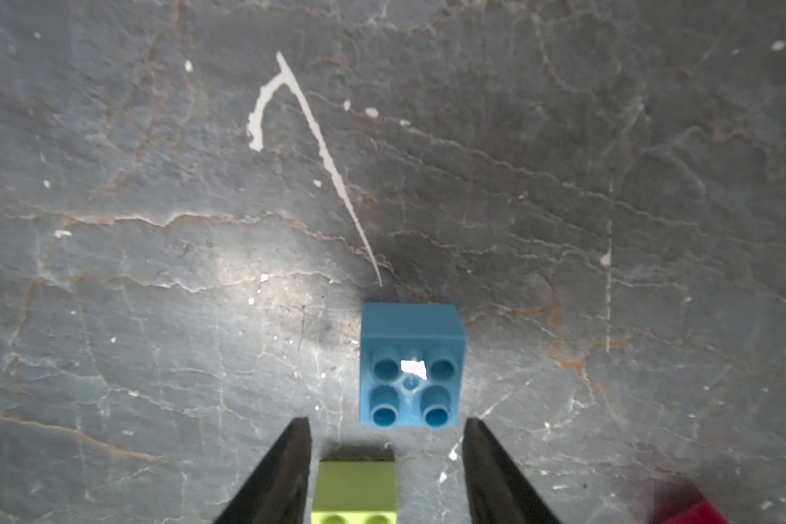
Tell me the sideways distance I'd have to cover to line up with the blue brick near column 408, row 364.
right 0.5 centimeters
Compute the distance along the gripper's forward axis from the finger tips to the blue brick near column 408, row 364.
0.9 centimeters
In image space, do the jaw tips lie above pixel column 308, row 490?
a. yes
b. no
a. yes
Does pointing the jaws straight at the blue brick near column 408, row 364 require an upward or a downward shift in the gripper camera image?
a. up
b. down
a. up
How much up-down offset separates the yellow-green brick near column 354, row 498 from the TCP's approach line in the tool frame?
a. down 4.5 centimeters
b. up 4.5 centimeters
a. down 4.5 centimeters
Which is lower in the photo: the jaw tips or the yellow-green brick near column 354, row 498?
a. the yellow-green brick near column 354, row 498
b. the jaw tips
a. the yellow-green brick near column 354, row 498
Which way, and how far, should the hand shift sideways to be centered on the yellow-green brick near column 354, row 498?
left 1.4 centimeters
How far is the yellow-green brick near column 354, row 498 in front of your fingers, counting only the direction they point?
0.7 centimeters
